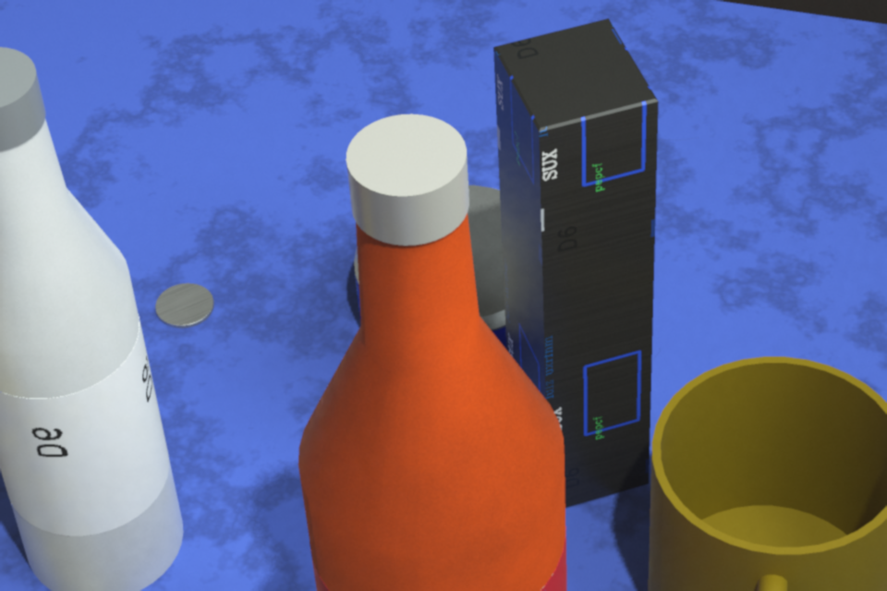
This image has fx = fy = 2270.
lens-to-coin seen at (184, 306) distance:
947 mm
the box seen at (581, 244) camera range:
766 mm
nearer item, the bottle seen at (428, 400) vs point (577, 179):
the bottle seen at (428, 400)
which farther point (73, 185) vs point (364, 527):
point (73, 185)
